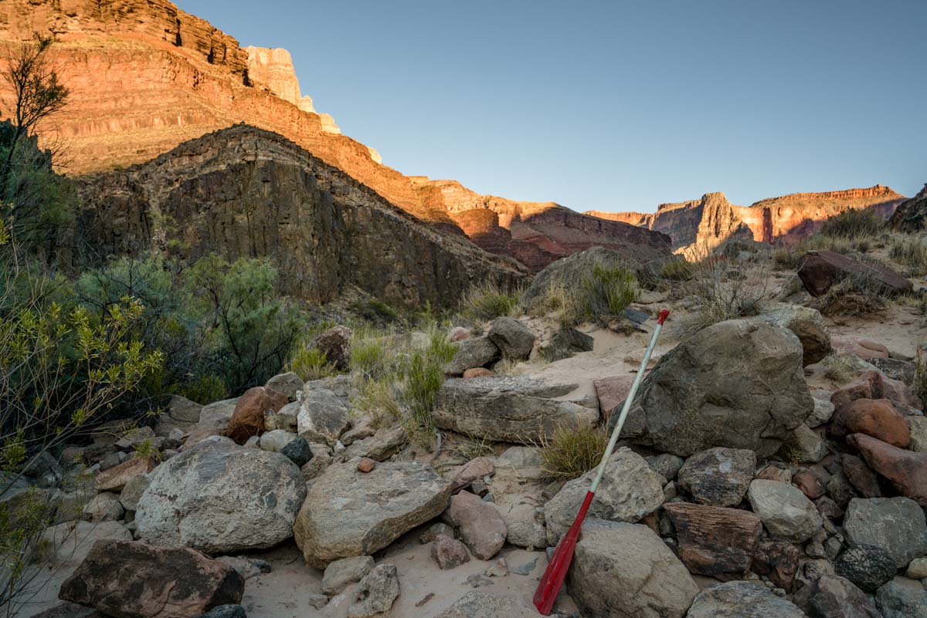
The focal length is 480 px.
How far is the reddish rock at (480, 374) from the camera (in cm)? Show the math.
Endpoints: (462, 376), (494, 372)
True span: about 33.9 cm
Span in the image = sqrt((494 - 462)^2 + (376 - 372)^2) = 32 px
Depth = focal length * true span / span in the image = 480 * 33.9 / 32 = 508.5 cm
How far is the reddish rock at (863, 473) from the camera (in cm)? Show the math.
Endpoints: (841, 455), (879, 497)
True span: about 32.2 cm
Span in the image = sqrt((879 - 841)^2 + (497 - 455)^2) = 57 px
Depth = focal length * true span / span in the image = 480 * 32.2 / 57 = 271.2 cm
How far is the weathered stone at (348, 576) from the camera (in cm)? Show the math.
Endpoints: (320, 588), (372, 557)
True span: about 34.3 cm
Span in the image = sqrt((372 - 320)^2 + (588 - 557)^2) = 61 px
Depth = focal length * true span / span in the image = 480 * 34.3 / 61 = 269.9 cm
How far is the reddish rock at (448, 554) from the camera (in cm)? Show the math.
Endpoints: (431, 551), (468, 551)
True span: about 21.7 cm
Span in the image = 468 - 431 = 37 px
Depth = focal length * true span / span in the image = 480 * 21.7 / 37 = 281.5 cm
